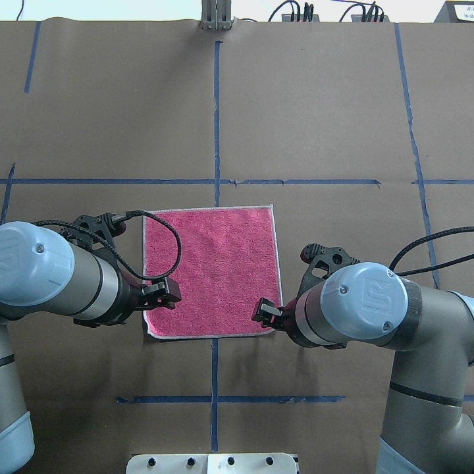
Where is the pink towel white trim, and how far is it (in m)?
(228, 262), 0.837 m
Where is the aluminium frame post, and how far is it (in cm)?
(216, 15), 99.1 cm
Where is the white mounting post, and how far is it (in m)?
(211, 463), 0.688 m
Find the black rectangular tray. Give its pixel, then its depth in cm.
(451, 12), 110.8 cm
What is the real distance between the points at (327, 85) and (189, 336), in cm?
59.8
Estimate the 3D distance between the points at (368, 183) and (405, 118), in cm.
17.2
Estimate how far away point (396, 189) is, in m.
0.896
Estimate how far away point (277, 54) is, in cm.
101.1
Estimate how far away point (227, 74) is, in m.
0.986
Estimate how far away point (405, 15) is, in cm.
119.6
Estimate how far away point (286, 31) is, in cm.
103.1
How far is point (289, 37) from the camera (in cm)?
102.5
